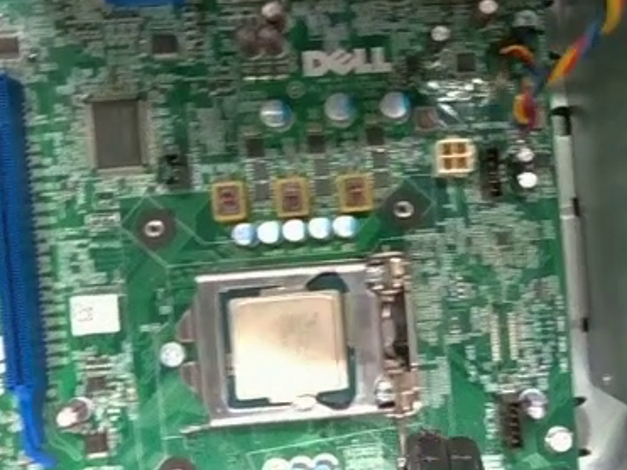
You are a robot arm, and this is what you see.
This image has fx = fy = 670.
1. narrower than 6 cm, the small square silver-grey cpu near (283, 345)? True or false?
True.
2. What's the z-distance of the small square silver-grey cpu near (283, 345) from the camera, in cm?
Approximately 19.9 cm.
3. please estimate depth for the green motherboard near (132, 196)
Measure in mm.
Approximately 200 mm.
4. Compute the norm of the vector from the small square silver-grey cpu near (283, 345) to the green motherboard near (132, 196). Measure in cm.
Approximately 6.3 cm.
